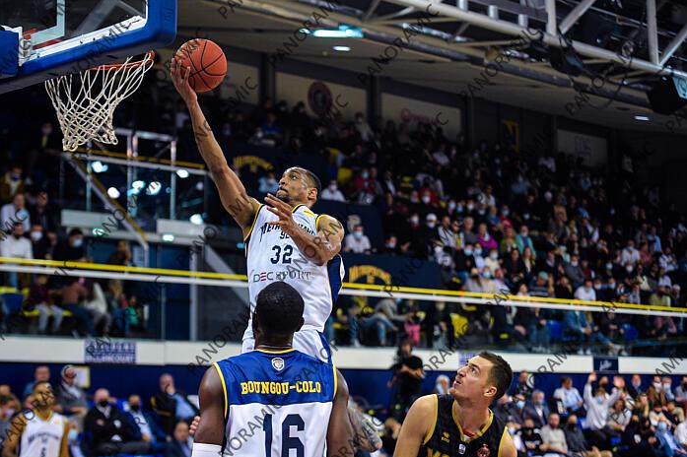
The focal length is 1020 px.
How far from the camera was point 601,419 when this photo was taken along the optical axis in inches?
702

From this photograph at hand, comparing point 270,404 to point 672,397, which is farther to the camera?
point 672,397

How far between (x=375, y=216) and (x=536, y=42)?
4.42 m

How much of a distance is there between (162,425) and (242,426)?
348 inches

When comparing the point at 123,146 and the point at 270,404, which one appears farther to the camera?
the point at 123,146

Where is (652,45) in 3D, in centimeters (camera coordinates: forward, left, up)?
(1970, -596, 352)

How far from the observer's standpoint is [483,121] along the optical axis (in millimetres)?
29186

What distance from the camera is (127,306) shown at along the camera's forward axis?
12720mm

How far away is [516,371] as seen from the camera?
654 inches

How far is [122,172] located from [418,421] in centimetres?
968

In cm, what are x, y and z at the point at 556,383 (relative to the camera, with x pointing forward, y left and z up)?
(1811, -377, -275)

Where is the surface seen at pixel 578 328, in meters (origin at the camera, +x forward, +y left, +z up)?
(17.94, -4.11, -1.75)

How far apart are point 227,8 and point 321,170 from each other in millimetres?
3688

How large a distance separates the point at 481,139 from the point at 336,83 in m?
5.52

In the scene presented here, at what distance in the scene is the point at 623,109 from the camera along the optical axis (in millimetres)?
28543

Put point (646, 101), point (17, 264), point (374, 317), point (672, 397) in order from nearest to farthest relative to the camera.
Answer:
point (17, 264), point (374, 317), point (672, 397), point (646, 101)

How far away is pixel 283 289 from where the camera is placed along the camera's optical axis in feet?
13.9

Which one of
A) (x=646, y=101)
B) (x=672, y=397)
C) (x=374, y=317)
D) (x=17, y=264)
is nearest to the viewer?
(x=17, y=264)

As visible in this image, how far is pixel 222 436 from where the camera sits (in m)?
4.09

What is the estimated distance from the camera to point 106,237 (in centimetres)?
1359

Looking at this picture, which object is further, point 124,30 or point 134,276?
point 134,276

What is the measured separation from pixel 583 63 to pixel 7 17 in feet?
49.5

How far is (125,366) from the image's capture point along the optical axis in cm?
1295
